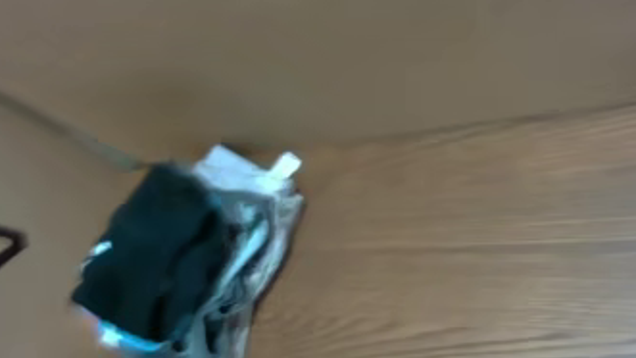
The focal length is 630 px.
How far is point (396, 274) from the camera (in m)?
0.731
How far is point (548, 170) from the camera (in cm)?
68.3
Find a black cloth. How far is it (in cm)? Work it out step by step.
Pixel: (148, 280)
Edge pixels: (122, 328), (199, 183)
Size in the image = √((199 - 122)² + (328 - 183)²) = 164 px
True size ≈ 20.2 cm
Distance = focal length · true size / size in the image = 630 · 20.2 / 164 = 77.6 cm
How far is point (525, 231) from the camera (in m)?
0.666
